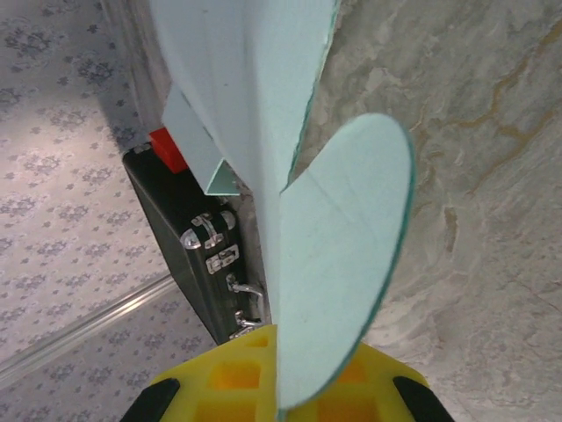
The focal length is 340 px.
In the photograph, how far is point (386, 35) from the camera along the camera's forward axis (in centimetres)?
13.4

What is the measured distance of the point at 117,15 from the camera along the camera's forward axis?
40.5cm

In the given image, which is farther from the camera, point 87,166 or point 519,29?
point 87,166

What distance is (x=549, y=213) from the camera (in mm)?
115

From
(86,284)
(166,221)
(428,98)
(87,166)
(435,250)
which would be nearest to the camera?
(428,98)

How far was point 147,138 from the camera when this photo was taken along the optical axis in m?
0.64

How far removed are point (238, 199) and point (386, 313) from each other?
0.626 ft

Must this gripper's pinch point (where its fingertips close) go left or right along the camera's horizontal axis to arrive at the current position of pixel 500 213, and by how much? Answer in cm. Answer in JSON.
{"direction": "right", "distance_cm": 8.2}

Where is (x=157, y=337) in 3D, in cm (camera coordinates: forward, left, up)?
(81.4, 29.8, -30.0)

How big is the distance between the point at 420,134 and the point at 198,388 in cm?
12.6

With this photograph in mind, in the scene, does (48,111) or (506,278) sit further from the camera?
(48,111)

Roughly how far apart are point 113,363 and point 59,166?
0.47 m

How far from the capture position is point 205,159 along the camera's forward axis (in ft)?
0.96

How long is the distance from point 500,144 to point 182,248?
325 millimetres

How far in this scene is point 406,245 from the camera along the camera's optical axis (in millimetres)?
182

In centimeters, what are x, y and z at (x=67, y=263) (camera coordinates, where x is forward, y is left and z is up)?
(69.3, 43.8, -10.6)

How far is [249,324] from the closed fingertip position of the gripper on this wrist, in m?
0.44

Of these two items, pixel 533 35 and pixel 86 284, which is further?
pixel 86 284

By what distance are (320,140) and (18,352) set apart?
2.935ft

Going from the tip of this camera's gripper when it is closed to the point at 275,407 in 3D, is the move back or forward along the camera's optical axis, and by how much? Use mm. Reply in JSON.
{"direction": "back", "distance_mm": 38}

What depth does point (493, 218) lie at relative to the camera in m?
0.13

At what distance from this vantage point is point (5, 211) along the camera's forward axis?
558 mm

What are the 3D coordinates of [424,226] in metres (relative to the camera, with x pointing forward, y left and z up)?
(0.164, -0.068, -0.007)

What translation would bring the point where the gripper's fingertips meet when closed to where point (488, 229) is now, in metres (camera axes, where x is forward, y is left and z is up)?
(0.043, -0.082, 0.028)

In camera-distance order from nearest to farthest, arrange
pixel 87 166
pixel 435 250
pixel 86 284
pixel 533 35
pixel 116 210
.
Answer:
pixel 533 35 < pixel 435 250 < pixel 87 166 < pixel 116 210 < pixel 86 284

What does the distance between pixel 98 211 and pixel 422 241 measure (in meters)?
0.66

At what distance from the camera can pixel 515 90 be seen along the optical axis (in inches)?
4.18
